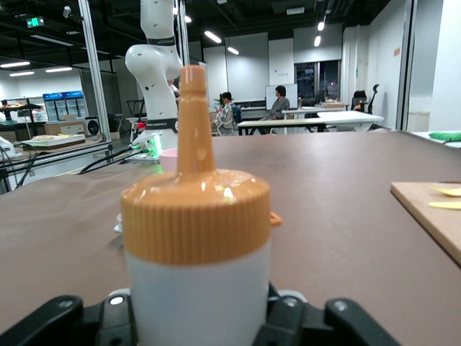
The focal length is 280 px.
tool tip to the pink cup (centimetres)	25.7
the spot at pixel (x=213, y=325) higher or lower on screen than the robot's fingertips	lower
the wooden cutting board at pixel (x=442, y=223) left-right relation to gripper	right
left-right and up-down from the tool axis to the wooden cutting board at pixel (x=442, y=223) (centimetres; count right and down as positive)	(29.7, 3.1)
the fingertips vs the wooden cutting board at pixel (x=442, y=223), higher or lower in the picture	lower
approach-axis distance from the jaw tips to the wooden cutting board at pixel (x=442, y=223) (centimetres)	20.5
